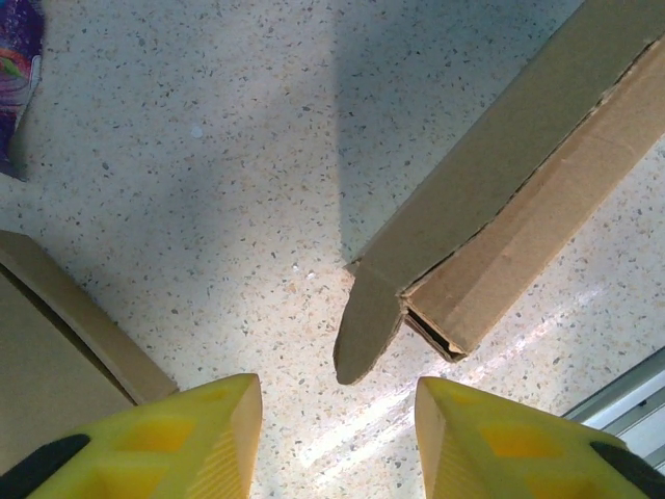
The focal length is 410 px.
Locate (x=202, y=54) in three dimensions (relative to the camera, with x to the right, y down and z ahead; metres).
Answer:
(-0.086, -0.128, 0.264)

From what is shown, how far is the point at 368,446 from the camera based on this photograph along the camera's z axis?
255mm

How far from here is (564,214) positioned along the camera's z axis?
146mm

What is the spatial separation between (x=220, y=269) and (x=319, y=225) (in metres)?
0.069

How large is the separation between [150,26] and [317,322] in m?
0.224

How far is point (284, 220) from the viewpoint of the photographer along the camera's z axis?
26.0 cm

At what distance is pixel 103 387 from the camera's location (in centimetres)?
21.6

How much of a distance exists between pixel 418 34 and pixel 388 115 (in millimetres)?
58

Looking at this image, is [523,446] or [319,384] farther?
[319,384]

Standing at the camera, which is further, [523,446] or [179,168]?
[179,168]

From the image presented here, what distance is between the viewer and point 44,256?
0.253m

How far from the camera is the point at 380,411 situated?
0.256 metres

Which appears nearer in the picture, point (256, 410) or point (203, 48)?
point (256, 410)

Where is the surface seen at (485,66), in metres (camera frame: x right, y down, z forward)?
(0.100, -0.120, 0.263)

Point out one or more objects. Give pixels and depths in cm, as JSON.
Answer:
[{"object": "paper box", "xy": [520, 199], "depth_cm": 14.6}, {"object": "flat cardboard", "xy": [42, 355], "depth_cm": 21.7}]

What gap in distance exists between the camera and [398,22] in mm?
264

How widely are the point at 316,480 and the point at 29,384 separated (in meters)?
0.175

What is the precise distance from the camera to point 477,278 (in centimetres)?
14.7
